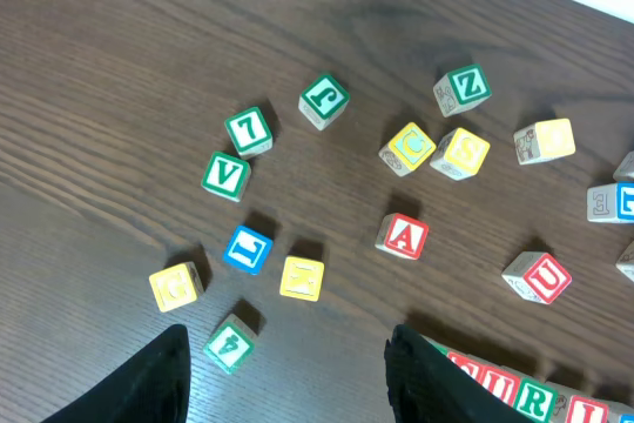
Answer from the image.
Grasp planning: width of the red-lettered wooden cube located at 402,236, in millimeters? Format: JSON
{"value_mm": 34}

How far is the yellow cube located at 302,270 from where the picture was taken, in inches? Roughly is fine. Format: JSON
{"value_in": 12}

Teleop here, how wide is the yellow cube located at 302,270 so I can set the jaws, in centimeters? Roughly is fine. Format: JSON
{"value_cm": 3}

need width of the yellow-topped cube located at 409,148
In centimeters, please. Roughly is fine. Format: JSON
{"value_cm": 4}

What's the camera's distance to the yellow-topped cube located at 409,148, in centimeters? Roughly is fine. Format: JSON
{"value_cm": 31}

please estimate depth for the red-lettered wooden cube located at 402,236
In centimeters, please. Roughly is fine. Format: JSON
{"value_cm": 30}

